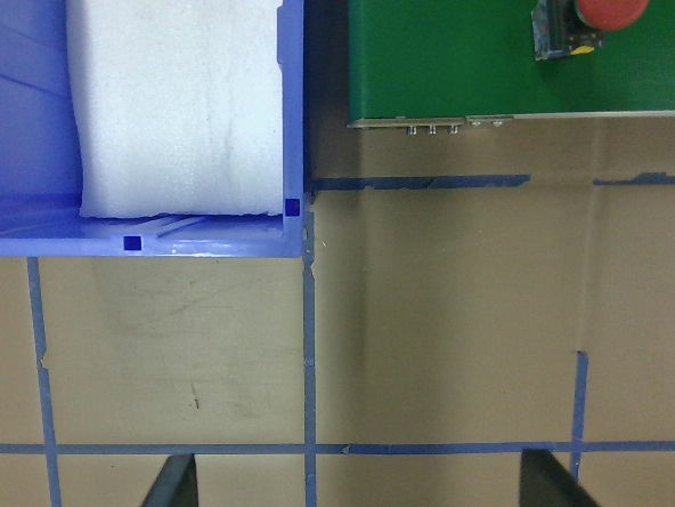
1. how much do we translate the arm in the plane at right angles to the fingers to target the red button at <612, 19>
Round it. Answer in a sentence.
Translate 16 centimetres right and 19 centimetres up.
2. In the gripper frame, how far must I translate up or down so I'm aligned with the blue bin at <17, 128>? Round it. Answer in a sentence.
Move 13 centimetres up.
3. Is the gripper going to be short of the red button at <612, 19> even after moving 12 centimetres in the direction it points?
Yep
4. How far does the blue bin at <17, 128> sit to either side of the jaws? Round it. Answer in a sentence.
It's 21 centimetres left.
5. How far is the blue bin at <17, 128> beyond where the jaws currently end, along the gripper axis? Round it. Tell me briefly.
20 centimetres in the pointing direction.
